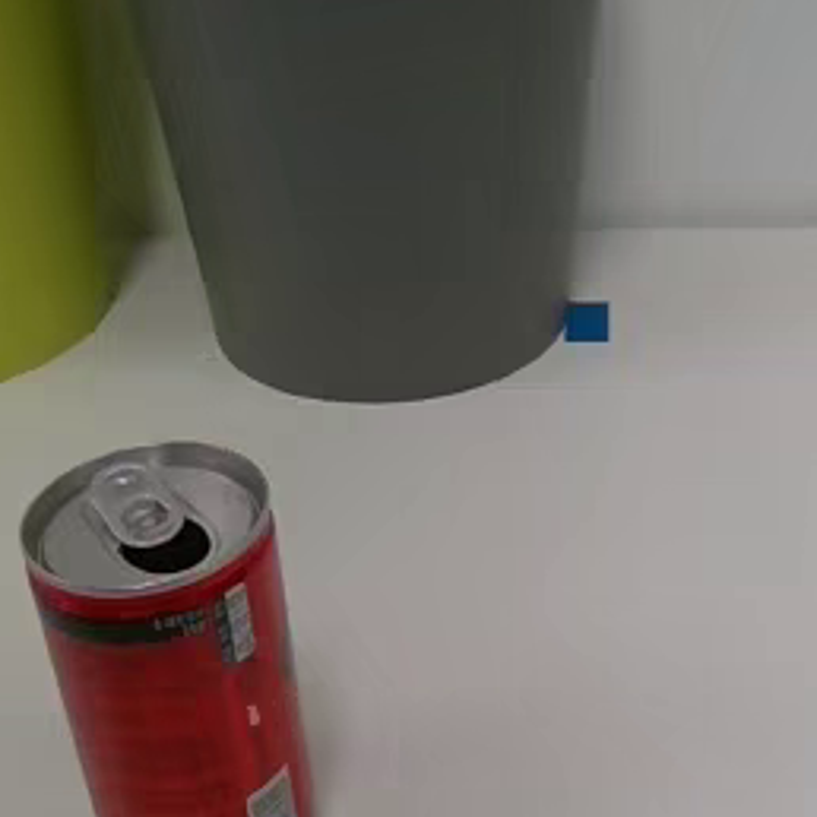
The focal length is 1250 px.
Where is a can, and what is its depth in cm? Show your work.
Pixel: (169, 695)
Endpoints: (60, 699), (292, 665)
Size in pixels = √((292 - 60)² + (699 - 665)²) = 234 px
Physical size ≈ 5.0 cm
Depth = focal length · physical size / size in pixels = 1250 · 5.0 / 234 = 26.7 cm
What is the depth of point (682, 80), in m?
0.605
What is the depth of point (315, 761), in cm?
33.6
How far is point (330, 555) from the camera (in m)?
0.413
